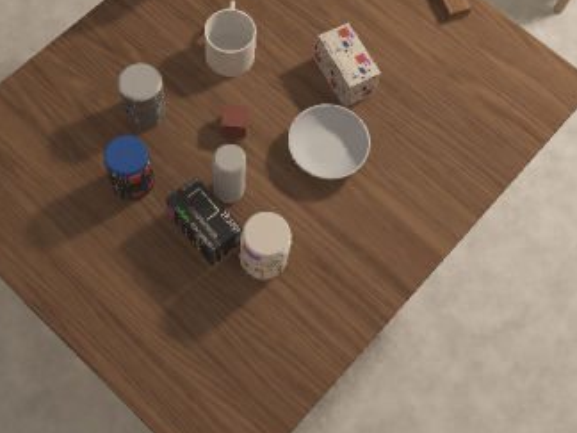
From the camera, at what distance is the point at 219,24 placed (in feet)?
4.888

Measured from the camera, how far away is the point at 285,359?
132.6 centimetres

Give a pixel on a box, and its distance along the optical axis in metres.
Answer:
(346, 65), 1.443 metres

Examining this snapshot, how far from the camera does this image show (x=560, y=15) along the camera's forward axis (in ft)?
7.765

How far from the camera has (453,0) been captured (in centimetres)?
157.0

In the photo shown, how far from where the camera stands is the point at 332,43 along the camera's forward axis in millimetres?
1457

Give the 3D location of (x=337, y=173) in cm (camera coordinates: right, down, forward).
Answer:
(8.5, -7.5, 143.5)

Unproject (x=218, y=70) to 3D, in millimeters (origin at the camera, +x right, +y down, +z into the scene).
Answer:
(-130, -269, 1493)

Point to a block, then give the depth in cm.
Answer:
(234, 122), 142.3 cm

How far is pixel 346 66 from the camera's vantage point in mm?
1442

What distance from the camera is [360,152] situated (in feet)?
4.750

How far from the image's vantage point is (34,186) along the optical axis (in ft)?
4.593
